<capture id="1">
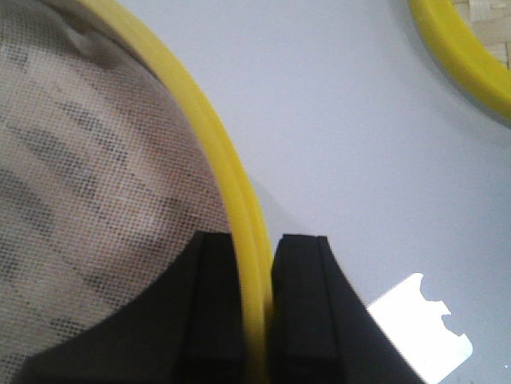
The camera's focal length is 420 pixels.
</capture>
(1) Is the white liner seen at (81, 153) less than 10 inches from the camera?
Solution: yes
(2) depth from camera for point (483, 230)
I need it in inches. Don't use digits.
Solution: nine inches
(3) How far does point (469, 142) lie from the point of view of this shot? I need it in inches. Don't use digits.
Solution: ten inches
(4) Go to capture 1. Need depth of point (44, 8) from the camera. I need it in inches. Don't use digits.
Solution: six inches
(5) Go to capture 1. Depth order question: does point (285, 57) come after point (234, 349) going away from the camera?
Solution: yes
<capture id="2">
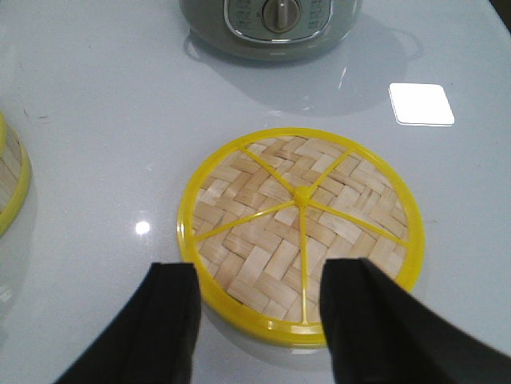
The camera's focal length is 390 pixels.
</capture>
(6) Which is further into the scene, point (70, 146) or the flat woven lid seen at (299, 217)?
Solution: point (70, 146)
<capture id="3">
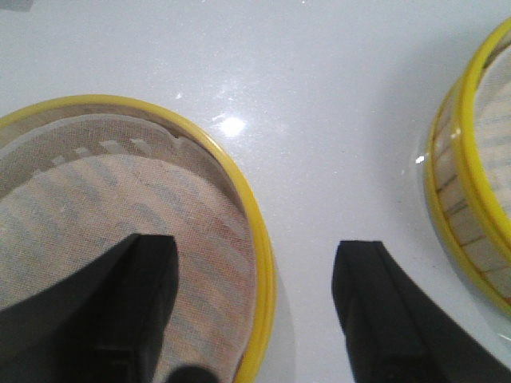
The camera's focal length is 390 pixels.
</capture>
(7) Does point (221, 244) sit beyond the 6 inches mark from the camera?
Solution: yes
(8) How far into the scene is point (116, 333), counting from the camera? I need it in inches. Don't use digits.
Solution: three inches
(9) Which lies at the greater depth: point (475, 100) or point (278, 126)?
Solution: point (278, 126)
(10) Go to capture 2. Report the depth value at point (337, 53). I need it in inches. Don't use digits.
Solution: twenty-one inches
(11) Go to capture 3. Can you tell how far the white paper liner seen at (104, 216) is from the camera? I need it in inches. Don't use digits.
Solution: ten inches
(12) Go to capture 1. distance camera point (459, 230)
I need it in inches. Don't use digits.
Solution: nine inches
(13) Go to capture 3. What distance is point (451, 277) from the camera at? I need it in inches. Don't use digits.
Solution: ten inches
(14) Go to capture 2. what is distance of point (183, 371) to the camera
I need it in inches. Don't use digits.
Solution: three inches
